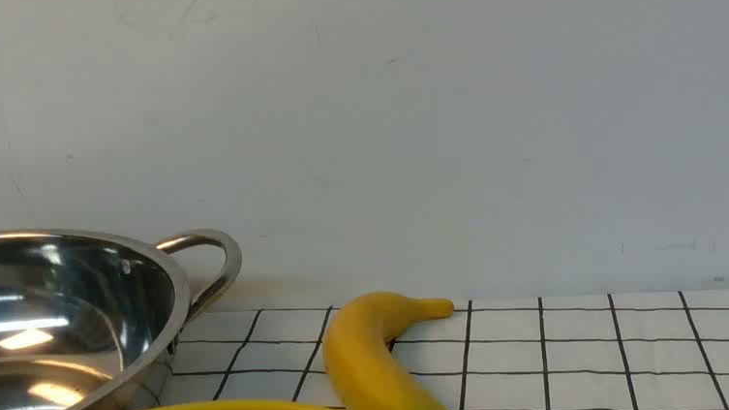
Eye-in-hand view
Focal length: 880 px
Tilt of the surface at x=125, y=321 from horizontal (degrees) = 74 degrees
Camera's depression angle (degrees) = 21 degrees
